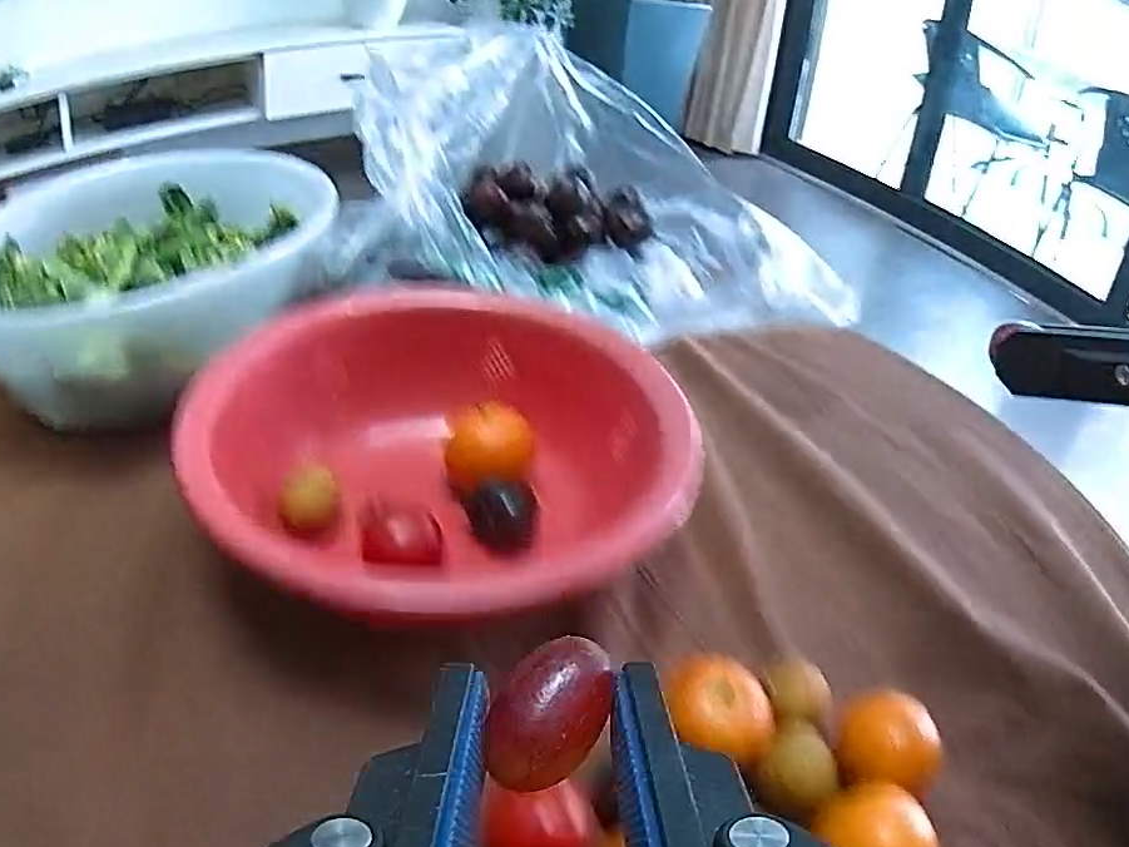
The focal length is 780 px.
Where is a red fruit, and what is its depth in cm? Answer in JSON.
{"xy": [545, 721], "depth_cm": 10.6}
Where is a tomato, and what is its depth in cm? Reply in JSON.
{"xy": [399, 534], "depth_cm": 29.1}
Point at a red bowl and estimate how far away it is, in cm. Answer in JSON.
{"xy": [357, 381], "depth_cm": 36.0}
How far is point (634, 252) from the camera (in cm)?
47.3
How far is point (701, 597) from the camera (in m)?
0.288
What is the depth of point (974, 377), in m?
1.569
